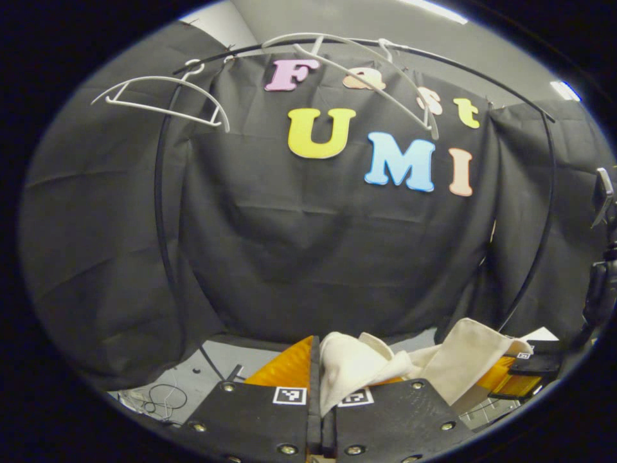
(1) Report the depth value at the black arched rack near <158, 213>. I need it in inches. Round it. Spell it out.
Solution: Fifteen inches.
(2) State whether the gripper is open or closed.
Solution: Closed
(3) Can you see whether the surface at <415, 143> or the surface at <241, 330> is farther from the camera?
Solution: The surface at <241, 330>.
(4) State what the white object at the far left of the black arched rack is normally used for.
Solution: It is used for hanging up clothes.
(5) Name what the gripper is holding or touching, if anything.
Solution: A cream-colored piece of fabric
